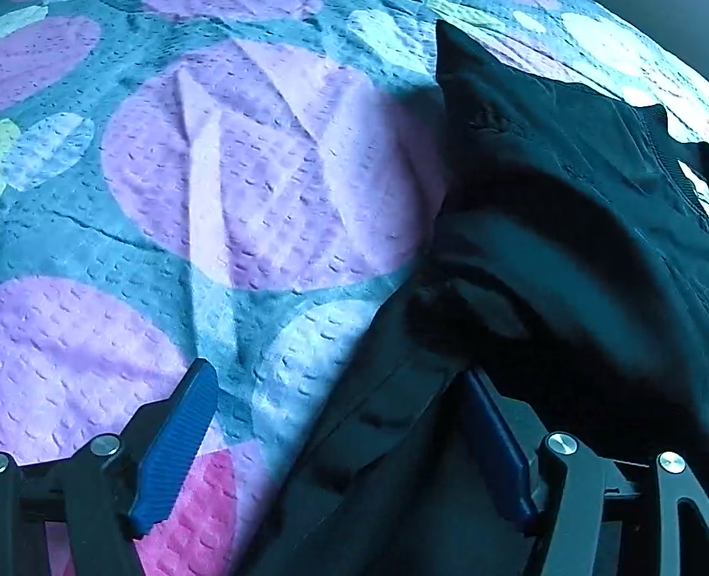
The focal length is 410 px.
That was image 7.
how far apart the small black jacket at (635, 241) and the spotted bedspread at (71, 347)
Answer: approximately 0.187 m
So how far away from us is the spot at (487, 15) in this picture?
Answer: approximately 0.296 m
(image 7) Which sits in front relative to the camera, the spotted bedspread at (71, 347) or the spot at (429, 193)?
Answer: the spotted bedspread at (71, 347)
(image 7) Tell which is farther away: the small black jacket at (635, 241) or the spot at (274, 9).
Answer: the spot at (274, 9)
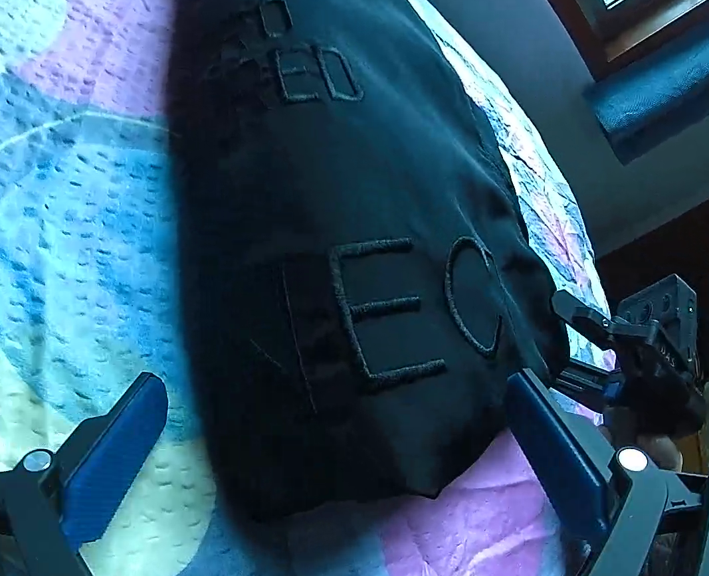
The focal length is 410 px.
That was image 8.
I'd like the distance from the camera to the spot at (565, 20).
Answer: approximately 0.705 m
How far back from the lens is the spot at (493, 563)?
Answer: approximately 0.187 m
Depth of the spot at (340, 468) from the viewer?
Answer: approximately 0.101 m
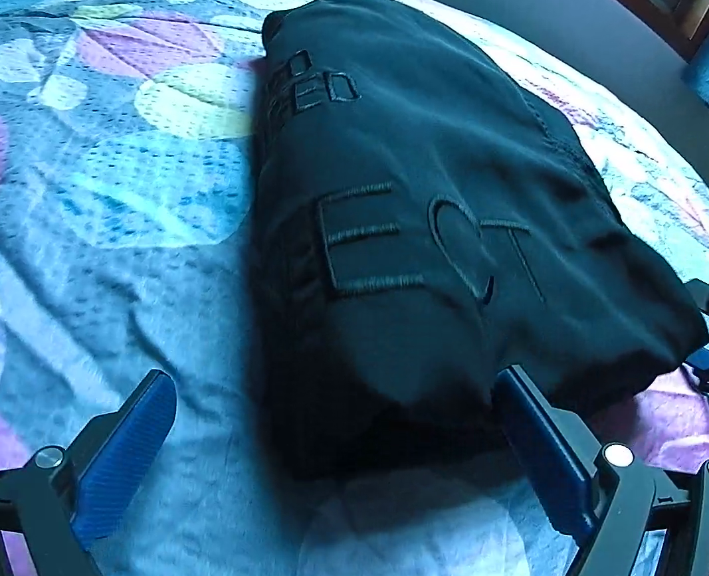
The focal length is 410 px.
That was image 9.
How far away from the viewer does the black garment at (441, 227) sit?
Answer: approximately 0.121 m
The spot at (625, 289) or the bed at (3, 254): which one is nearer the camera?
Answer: the bed at (3, 254)
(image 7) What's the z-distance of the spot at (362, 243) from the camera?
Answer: approximately 0.150 m
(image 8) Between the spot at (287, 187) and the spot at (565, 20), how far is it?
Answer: approximately 0.972 m
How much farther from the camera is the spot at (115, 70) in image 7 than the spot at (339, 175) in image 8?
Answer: 0.059 m
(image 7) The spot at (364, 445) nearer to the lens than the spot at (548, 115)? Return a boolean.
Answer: true
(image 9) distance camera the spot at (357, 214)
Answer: approximately 0.117 m
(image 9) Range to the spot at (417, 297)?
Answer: approximately 0.104 m
